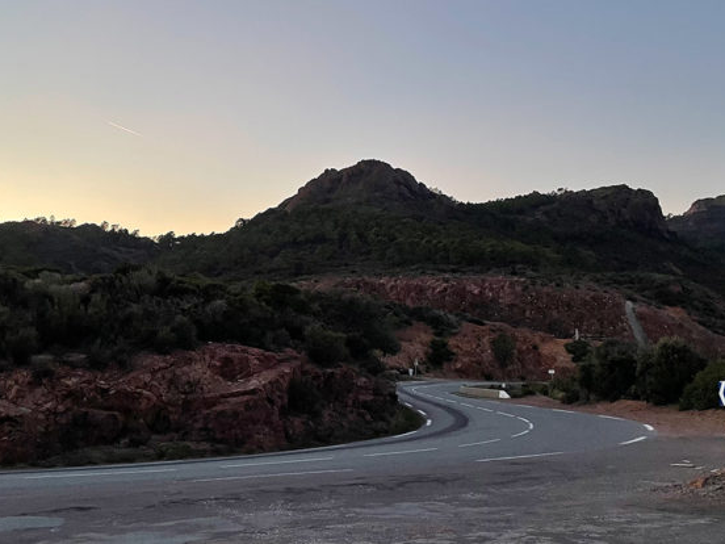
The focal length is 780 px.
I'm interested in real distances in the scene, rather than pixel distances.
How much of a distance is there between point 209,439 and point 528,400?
2670 centimetres

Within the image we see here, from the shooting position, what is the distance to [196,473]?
43.9ft

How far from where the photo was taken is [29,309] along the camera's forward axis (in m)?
20.9

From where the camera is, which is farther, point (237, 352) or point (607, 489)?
point (237, 352)

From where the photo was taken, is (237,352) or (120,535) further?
(237,352)

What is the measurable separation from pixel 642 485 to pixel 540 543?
213 inches

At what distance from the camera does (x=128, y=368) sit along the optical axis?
19.0m

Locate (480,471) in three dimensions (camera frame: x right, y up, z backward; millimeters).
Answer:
(2083, -3541, -13935)

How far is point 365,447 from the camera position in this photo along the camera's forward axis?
61.4ft

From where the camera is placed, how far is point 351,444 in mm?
19722

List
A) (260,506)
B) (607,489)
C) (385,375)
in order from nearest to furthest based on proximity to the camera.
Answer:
1. (260,506)
2. (607,489)
3. (385,375)

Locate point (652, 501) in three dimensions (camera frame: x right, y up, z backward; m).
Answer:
(3.81, -3.03, -10.43)

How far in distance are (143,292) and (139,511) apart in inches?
616

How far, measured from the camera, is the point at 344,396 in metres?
23.1

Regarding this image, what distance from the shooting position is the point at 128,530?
319 inches

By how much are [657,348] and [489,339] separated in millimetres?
43924

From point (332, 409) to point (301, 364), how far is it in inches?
62.4

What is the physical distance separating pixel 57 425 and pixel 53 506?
24.5ft

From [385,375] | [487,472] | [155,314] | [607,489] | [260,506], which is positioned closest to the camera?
[260,506]

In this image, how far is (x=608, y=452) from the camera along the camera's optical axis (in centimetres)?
1735

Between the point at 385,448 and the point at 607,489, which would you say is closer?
the point at 607,489

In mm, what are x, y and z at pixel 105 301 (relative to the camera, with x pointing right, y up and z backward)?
(-7296, -843, -21840)

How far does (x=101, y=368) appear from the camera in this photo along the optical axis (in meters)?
18.7
